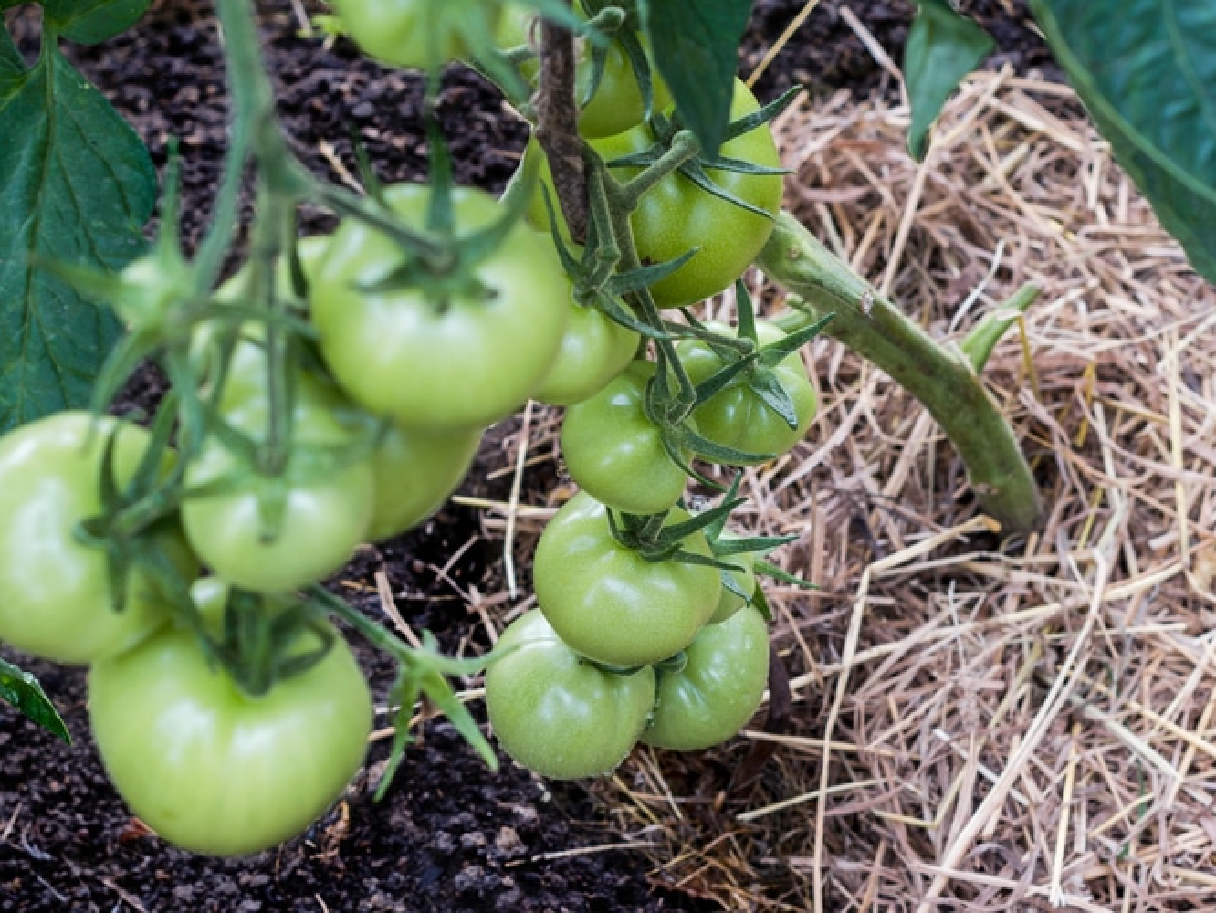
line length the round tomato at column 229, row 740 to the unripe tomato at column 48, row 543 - 6.4 centimeters
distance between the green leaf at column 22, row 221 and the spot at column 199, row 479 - 17.7 centimeters
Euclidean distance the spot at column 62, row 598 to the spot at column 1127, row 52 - 27.4 centimeters
